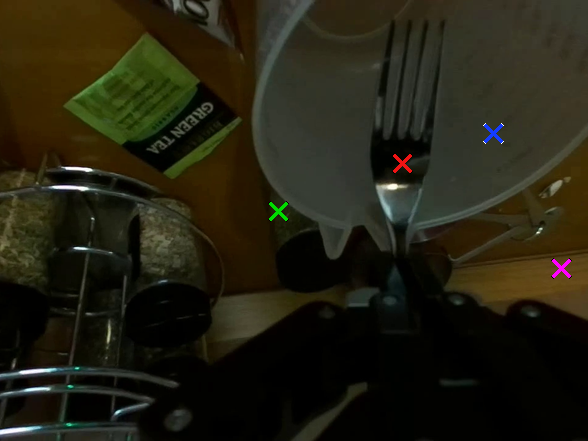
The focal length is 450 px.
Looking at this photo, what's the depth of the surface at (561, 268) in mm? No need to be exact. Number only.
477

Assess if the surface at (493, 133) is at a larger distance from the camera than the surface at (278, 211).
no

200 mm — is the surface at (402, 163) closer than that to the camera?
yes

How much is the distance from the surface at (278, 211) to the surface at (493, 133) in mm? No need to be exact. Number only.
132

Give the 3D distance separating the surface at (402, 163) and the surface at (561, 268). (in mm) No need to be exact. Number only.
413

